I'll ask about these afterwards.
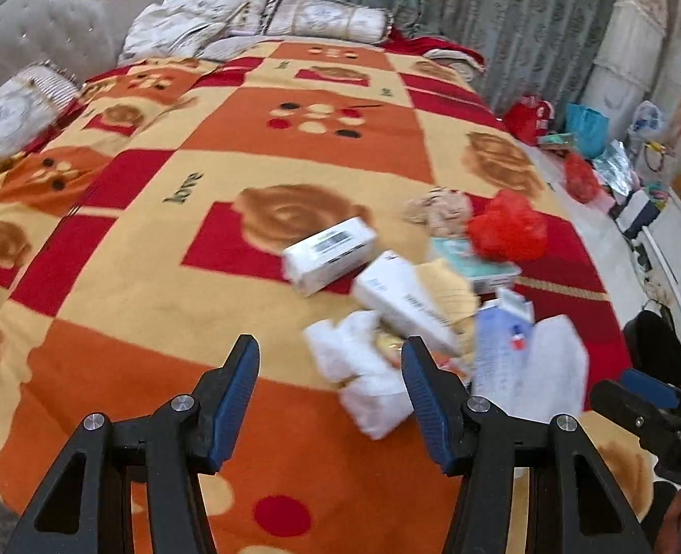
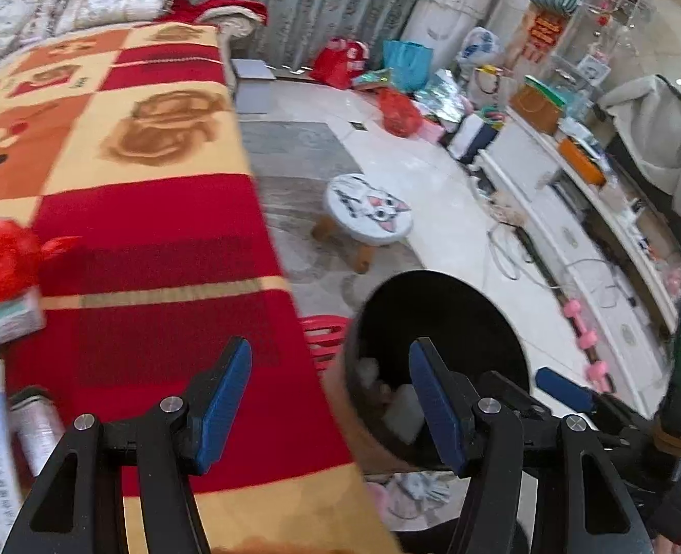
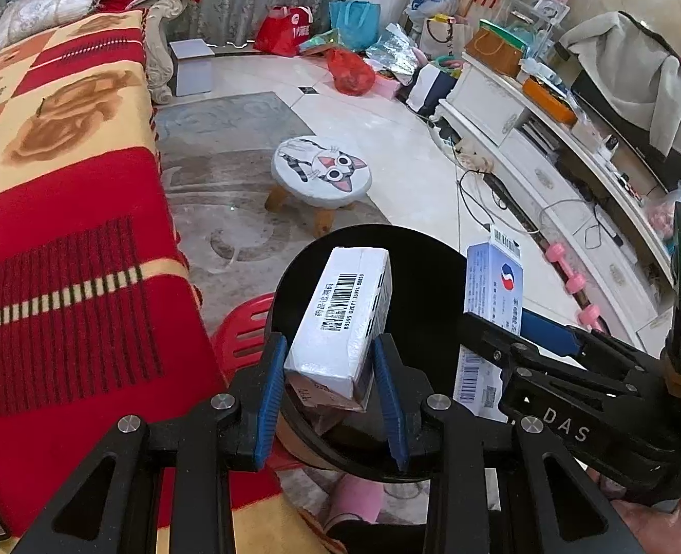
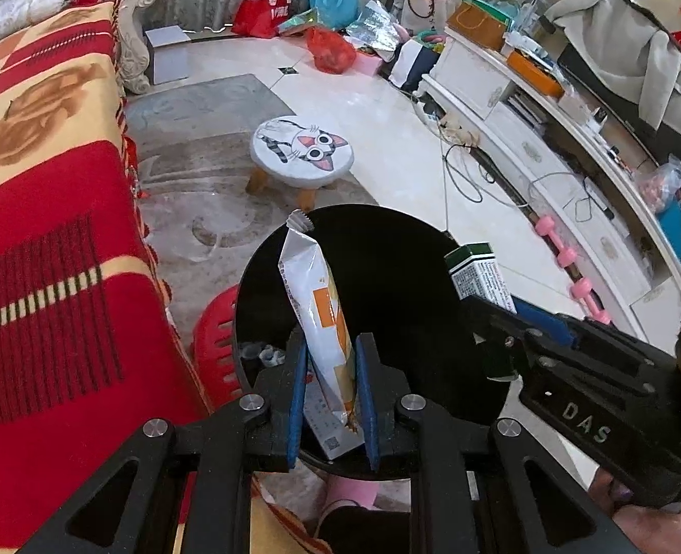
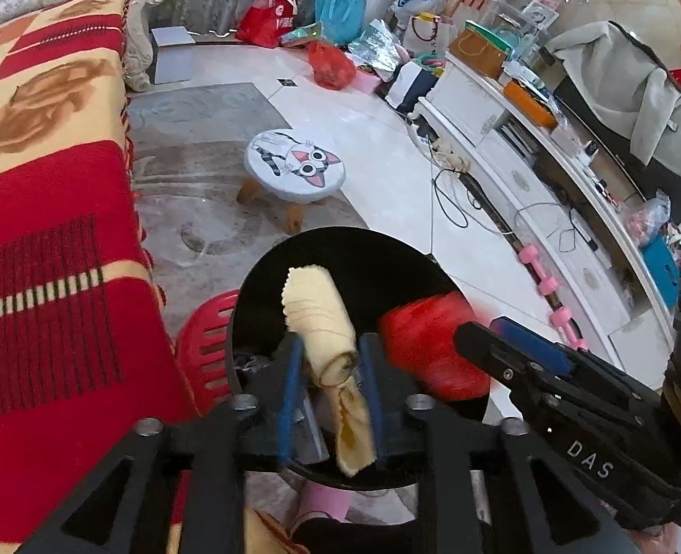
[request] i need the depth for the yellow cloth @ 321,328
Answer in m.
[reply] 0.122 meters
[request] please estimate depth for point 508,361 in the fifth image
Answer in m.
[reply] 0.126 meters
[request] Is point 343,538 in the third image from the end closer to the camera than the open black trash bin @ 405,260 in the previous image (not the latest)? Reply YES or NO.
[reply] NO
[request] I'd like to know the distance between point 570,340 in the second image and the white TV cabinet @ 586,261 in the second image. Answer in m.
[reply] 0.359 meters
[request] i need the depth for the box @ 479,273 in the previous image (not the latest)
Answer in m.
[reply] 0.157 meters
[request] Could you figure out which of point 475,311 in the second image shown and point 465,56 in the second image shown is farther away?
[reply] point 465,56 in the second image shown
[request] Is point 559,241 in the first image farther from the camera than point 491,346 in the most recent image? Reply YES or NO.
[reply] YES
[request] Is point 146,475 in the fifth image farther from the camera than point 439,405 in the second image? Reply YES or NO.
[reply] NO
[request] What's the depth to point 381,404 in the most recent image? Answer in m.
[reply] 0.083 meters
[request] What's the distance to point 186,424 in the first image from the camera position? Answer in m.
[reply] 0.069 meters
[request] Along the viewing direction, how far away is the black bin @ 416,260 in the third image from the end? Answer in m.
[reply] 0.278 meters
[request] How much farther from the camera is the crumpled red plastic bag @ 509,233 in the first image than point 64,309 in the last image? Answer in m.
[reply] 0.076 meters
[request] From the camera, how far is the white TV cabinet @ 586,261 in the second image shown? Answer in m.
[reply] 1.113 meters
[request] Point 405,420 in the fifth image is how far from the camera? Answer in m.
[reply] 0.076 meters
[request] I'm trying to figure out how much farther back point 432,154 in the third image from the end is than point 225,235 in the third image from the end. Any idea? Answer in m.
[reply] 0.572 meters
